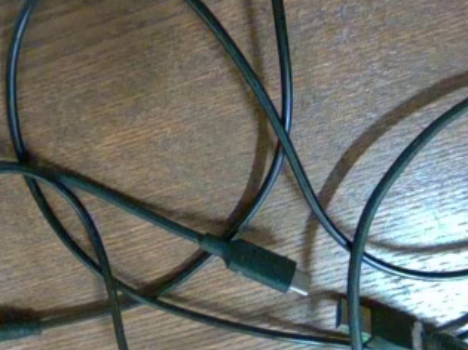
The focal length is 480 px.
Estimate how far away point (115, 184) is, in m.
0.179
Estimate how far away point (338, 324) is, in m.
0.189
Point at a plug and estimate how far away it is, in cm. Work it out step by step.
Pixel: (263, 266)
Edges: (201, 240), (308, 284)
Span in pixels = √((308 − 201)² + (284 − 240)²) = 116 px
Physical span ≈ 4.5 cm
Depth = focal length × physical span / span in pixels = 480 × 4.5 / 116 = 18.6 cm
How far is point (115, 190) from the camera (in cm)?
17.9
